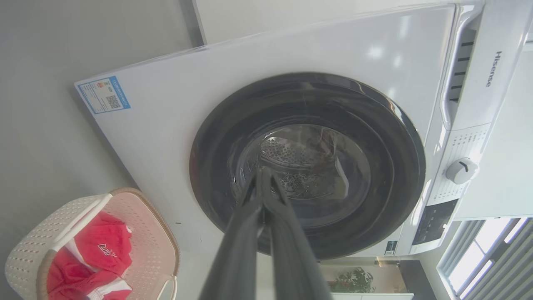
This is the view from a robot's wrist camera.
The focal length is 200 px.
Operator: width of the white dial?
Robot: That'd be about 50mm.
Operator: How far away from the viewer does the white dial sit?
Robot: I'd say 413mm.
